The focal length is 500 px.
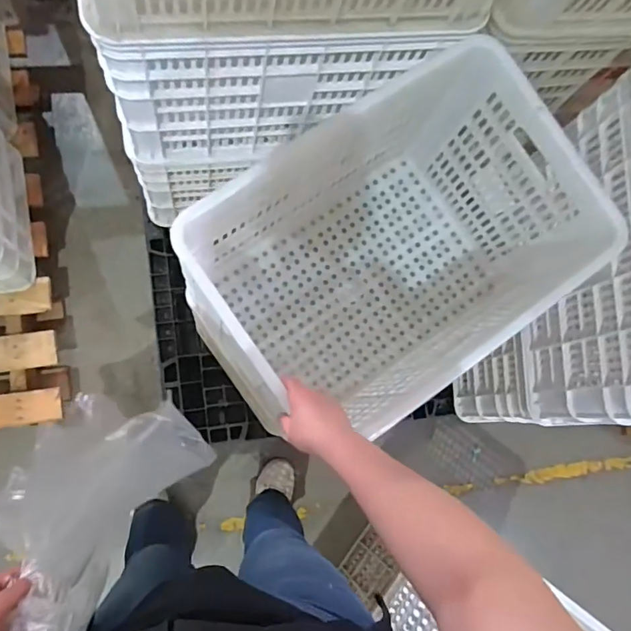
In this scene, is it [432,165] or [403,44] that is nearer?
[403,44]

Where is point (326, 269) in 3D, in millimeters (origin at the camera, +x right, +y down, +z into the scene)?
(17, -82, 949)

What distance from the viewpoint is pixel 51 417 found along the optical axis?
3.553ft

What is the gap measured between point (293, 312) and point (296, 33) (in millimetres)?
429

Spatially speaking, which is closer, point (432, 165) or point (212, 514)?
point (432, 165)

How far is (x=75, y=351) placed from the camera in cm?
121.4

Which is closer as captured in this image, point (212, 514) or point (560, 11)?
point (560, 11)

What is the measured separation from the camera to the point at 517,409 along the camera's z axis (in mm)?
1003

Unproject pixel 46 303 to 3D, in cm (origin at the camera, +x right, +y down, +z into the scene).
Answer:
(-63.8, -2.6, 114.0)

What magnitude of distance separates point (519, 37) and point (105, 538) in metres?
0.849

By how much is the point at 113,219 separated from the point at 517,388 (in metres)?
1.052

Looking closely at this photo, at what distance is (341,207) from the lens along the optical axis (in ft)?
3.209

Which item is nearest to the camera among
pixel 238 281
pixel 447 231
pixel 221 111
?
pixel 221 111

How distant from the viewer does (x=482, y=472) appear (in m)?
1.385

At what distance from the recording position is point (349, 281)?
953 millimetres

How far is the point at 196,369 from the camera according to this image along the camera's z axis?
3.771 feet

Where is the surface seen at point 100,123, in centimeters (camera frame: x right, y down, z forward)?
(-58.2, -50.9, 135.6)

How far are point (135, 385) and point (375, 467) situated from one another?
3.083ft

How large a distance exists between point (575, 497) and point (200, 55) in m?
1.382

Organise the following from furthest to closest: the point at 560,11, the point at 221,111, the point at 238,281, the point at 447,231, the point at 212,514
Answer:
the point at 212,514
the point at 447,231
the point at 238,281
the point at 221,111
the point at 560,11

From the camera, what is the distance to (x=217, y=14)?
0.635m

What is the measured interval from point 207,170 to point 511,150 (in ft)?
1.767

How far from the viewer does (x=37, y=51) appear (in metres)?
1.387
